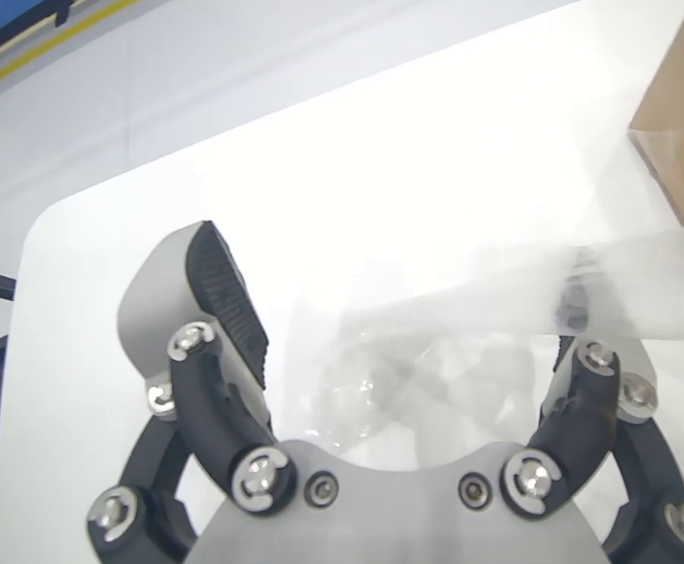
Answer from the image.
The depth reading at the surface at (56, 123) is 146.6 centimeters.
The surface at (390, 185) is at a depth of 21.2 centimeters.
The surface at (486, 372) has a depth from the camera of 16.9 centimeters.
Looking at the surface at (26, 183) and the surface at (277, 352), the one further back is the surface at (26, 183).
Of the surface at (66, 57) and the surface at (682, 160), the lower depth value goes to the surface at (682, 160).
